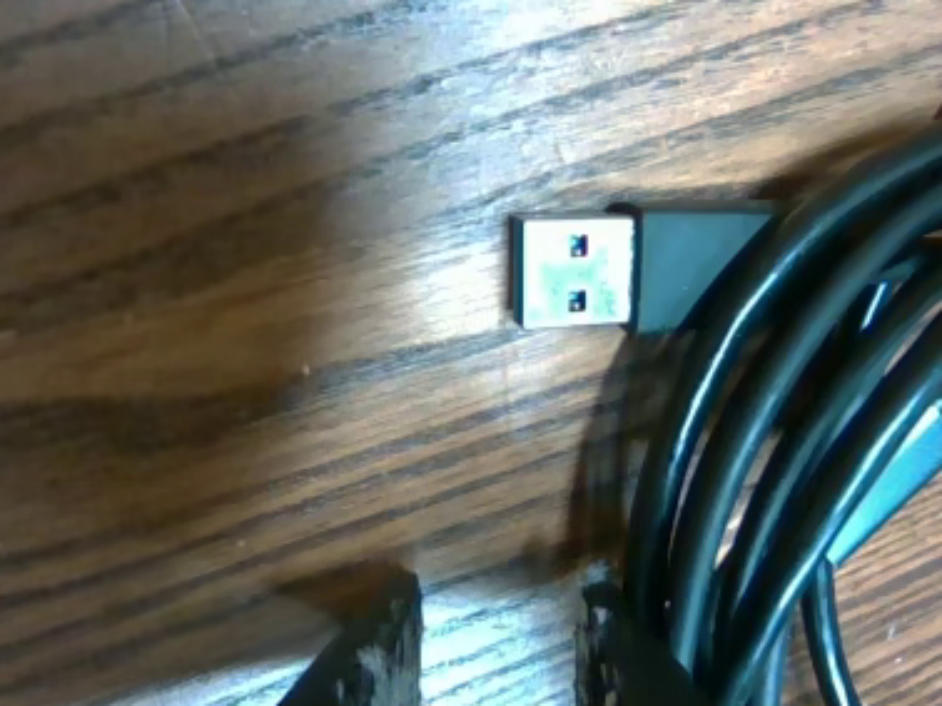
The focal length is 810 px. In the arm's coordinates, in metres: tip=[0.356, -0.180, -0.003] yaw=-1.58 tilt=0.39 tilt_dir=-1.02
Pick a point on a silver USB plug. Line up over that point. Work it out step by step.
Silver USB plug: at (571, 245)
Where the gripper would land: (486, 590)
Error right in the picture ~ 0.009 m
Error up in the picture ~ 0.043 m
Picture right, in the arm's axes = (cos(yaw), sin(yaw)) = (cos(-1.58), sin(-1.58)) = (-0.009, -1.000)
Picture up, in the arm's axes = (-sin(yaw), cos(yaw)) = (1.000, -0.009)
Move = error right * picture right + error up * picture up = 0.009 * (-0.009, -1.000) + 0.043 * (1.000, -0.009) = (0.043, -0.009) m
Goal = tip + move = (0.356, -0.180) + (0.043, -0.009) = (0.399, -0.189) m
Length of the move = sqrt(0.043**2 + (-0.009)**2) = 0.044 m
Already lined up (within 0.02 m)? 0.044 >= 0.02, so no
